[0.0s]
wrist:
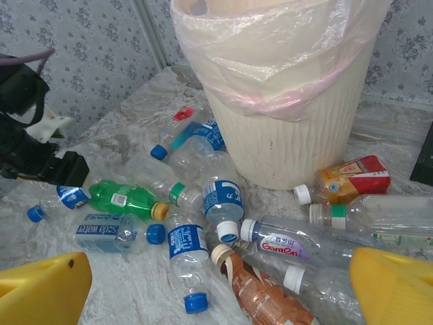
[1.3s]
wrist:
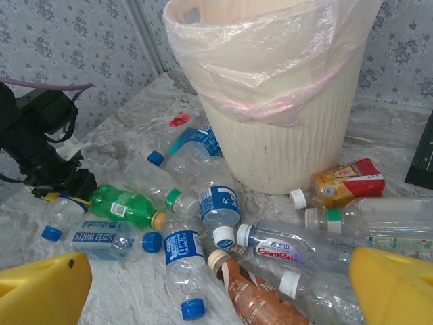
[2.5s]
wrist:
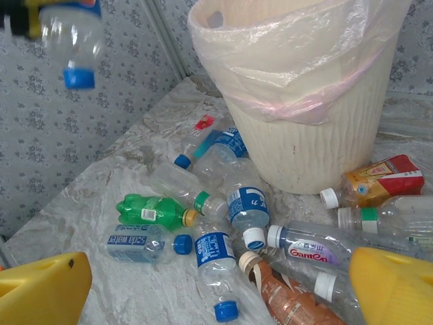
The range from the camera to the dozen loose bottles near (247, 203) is 405 mm.
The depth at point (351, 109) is 313 mm.
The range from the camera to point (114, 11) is 736 mm.
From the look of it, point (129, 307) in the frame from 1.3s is 391 mm from the camera.
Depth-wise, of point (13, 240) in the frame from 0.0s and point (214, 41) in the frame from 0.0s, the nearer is point (214, 41) in the frame from 0.0s.
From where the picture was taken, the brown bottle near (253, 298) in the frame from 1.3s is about 307 mm away.
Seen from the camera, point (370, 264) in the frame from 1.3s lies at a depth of 82 mm.
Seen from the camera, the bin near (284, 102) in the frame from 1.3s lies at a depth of 296 mm.
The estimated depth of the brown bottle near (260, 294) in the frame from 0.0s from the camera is 304 mm.
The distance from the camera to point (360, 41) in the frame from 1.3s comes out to 269 mm.
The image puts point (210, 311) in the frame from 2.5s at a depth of 377 mm.
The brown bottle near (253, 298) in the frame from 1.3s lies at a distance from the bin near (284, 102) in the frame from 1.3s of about 229 mm.
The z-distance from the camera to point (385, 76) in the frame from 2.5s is 318 mm.
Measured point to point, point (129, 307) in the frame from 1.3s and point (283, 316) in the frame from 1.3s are 235 mm apart.
